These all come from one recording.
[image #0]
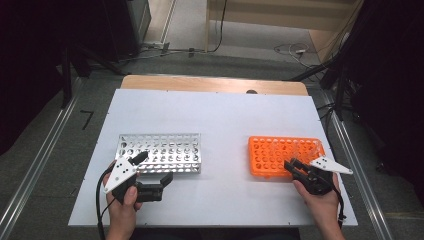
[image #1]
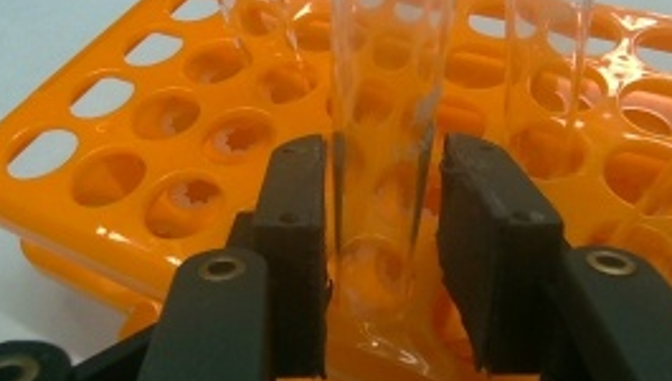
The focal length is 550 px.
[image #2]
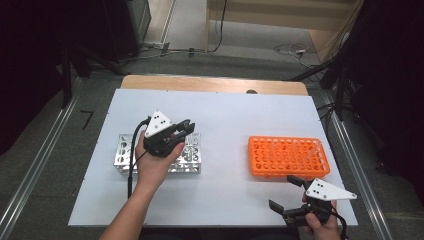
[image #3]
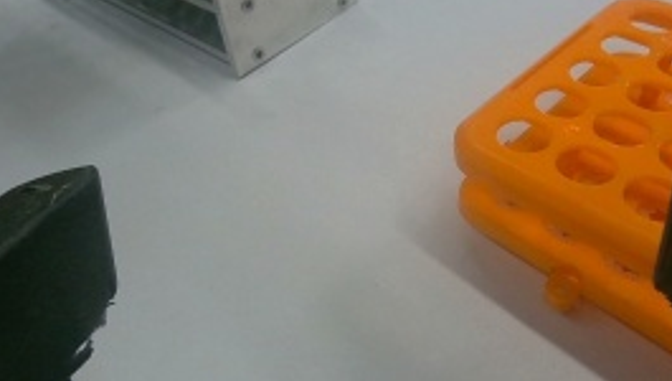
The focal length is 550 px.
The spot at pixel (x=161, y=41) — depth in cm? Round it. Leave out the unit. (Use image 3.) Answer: 35
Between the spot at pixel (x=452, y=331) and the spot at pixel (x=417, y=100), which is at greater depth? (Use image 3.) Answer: spot at pixel (x=417, y=100)
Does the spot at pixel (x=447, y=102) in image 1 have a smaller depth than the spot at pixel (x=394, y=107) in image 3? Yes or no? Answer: yes
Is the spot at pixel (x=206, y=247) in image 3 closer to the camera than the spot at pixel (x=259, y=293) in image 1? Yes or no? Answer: no
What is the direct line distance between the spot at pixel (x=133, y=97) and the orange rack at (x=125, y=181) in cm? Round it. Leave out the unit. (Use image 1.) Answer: 3
